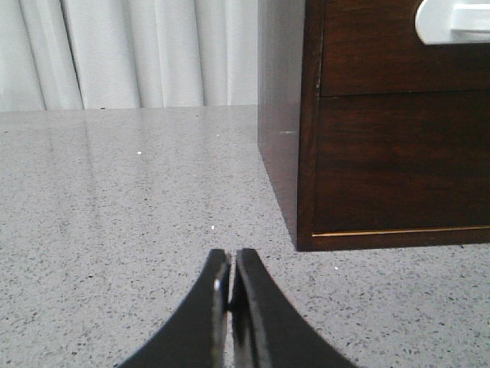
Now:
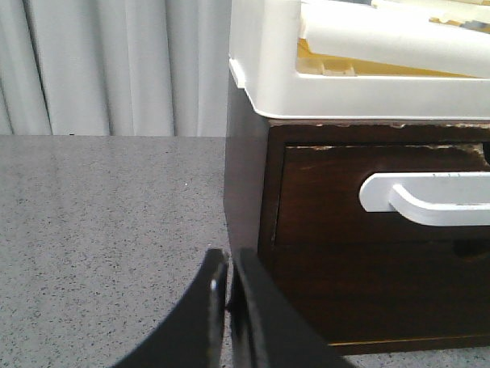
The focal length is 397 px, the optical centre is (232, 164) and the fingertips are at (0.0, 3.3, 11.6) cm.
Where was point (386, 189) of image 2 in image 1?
[446, 12]
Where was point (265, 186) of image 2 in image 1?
[307, 16]
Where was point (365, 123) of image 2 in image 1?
out of view
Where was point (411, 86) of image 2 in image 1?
out of view
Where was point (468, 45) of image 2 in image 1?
out of view
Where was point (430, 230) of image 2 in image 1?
out of view
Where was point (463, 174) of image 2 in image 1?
out of view
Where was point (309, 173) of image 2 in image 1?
out of view
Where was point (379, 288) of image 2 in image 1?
[444, 154]
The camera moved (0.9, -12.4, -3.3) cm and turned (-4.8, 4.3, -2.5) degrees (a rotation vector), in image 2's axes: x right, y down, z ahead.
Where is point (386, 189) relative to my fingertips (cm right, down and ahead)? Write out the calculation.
In image 1: (446, 12)
Lens distortion: small
Corrected for the turn = (446, 12) rotated by (4.8, -4.3, 2.5) degrees = (423, -12)
Disparity in y = -12 - 189 = -201 px
Pixels from centre = -12 - 164 = -176 px
Depth = (focal length * move down - pixels from centre * move ahead) / disparity = (397 * (-12.4) - (-176) * (-3.3)) / (-201) = (-4922.8 - 580.8) / (-201) = -5503.6 / (-201) = 27.4 cm
Right of the camera = (x - centre x) * depth / focal length = (386 - 232) * 27.4 / 397 = 10.6 cm
Down from the camera = (y - centre y) * depth / focal length = (189 - 164) * 27.4 / 397 = 1.7 cm
Offset = (right, down, depth) - fingertips = (10.6, 1.7, 27.4) - (0.0, 3.3, 11.6) = (10.6, -1.6, 15.8) cm
Is that point where the fingertips would close? no
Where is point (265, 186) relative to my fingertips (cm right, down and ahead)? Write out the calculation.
In image 1: (307, 16)
Lens distortion: small
Corrected for the turn = (307, 16) rotated by (4.8, -4.3, 2.5) degrees = (286, -18)
Disparity in y = -18 - 186 = -204 px
Pixels from centre = -18 - 164 = -182 px
Depth = (focal length * move down - pixels from centre * move ahead) / disparity = (397 * (-12.4) - (-182) * (-3.3)) / (-204) = (-4922.8 - 600.6) / (-204) = -5523.4 / (-204) = 27.1 cm
Right of the camera = (x - centre x) * depth / focal length = (265 - 232) * 27.1 / 397 = 2.3 cm
Down from the camera = (y - centre y) * depth / focal length = (186 - 164) * 27.1 / 397 = 1.5 cm
Offset = (right, down, depth) - fingertips = (2.3, 1.5, 27.1) - (0.0, 3.3, 11.6) = (2.3, -1.8, 15.5) cm
Is that point where the fingertips would close? no
